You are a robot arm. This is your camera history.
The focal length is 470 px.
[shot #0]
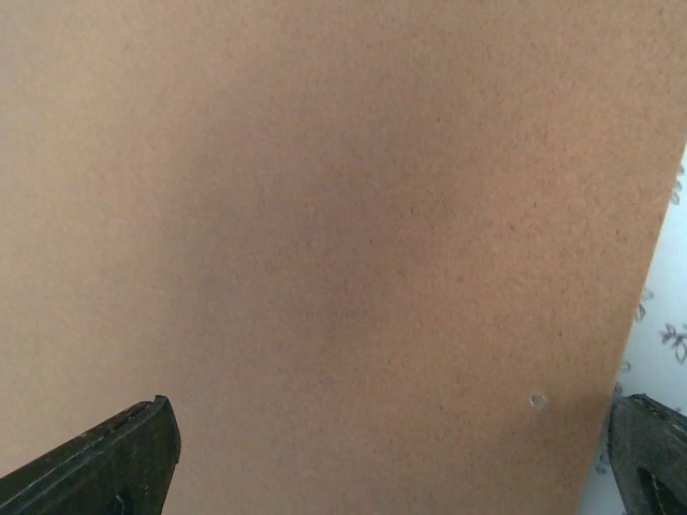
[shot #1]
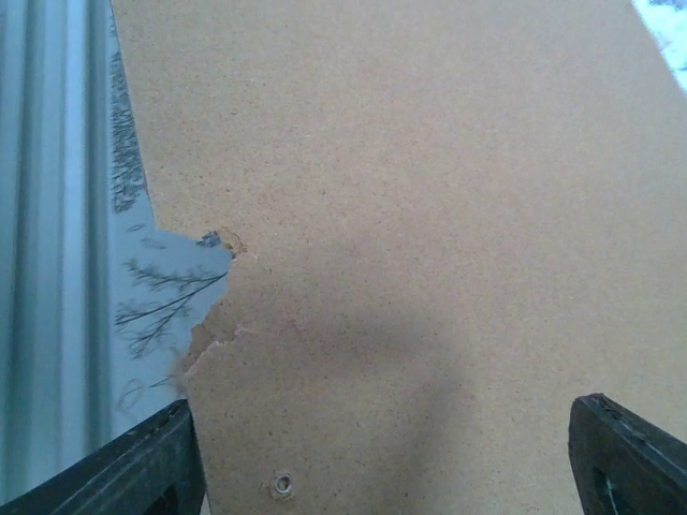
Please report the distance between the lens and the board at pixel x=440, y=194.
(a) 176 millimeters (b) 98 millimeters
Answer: a
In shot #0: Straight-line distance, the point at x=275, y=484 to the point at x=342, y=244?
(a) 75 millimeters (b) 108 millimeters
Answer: a
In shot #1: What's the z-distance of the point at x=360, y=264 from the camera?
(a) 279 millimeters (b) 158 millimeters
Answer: b
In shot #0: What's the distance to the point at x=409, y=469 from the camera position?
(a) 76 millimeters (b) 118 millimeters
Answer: b
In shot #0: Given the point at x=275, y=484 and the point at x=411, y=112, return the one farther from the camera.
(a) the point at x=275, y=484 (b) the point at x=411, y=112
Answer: a
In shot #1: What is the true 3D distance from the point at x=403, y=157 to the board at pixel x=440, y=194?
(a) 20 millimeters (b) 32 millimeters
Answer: a
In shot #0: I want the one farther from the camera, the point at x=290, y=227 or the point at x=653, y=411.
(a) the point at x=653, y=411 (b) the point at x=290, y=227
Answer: b
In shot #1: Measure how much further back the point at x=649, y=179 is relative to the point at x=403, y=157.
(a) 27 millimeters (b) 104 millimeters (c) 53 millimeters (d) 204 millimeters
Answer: c
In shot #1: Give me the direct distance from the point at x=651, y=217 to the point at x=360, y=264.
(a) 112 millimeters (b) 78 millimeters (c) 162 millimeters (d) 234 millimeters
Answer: c
